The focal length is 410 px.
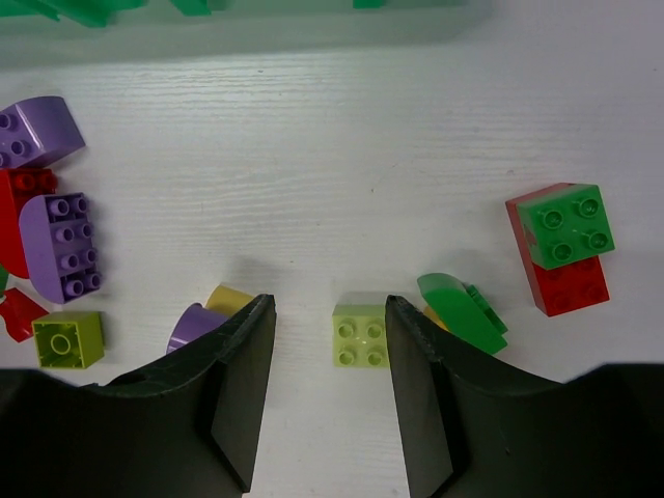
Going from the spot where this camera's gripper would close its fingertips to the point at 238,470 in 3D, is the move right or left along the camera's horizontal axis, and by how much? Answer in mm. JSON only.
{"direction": "left", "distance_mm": 21}

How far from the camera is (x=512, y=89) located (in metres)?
0.211

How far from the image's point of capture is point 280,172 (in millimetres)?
235

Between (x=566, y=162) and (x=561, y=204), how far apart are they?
0.044 m

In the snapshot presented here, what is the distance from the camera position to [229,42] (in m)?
0.225

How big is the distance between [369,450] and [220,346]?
203mm

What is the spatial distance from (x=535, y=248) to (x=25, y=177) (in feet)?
0.908

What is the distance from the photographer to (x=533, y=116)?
212 mm

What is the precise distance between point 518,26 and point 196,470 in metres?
0.235

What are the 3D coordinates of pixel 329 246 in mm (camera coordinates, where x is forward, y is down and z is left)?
(239, -1, -1)

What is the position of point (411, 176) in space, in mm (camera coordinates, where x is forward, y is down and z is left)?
(226, -39, -46)

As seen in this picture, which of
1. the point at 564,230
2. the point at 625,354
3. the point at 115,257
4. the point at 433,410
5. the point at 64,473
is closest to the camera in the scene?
the point at 64,473

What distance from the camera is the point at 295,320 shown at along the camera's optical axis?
250mm

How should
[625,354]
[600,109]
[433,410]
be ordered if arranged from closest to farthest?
[433,410], [600,109], [625,354]

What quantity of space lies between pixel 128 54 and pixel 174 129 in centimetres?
4.9

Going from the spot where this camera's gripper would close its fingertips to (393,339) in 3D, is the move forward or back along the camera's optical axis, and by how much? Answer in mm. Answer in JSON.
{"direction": "back", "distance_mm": 18}

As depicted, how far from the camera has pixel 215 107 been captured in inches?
9.15

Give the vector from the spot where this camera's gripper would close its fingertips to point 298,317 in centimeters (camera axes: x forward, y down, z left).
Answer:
(10.1, 2.2, 1.8)

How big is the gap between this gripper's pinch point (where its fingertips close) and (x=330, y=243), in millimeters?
93

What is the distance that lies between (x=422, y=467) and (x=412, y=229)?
0.155m

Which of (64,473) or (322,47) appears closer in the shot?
(64,473)

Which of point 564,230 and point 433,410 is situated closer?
point 433,410

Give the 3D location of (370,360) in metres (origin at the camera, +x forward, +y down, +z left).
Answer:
(0.228, 0.063, -0.024)

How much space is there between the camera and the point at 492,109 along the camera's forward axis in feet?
0.702

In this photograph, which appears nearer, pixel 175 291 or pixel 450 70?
pixel 450 70

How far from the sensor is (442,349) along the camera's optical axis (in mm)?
92

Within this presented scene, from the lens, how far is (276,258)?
0.245 m
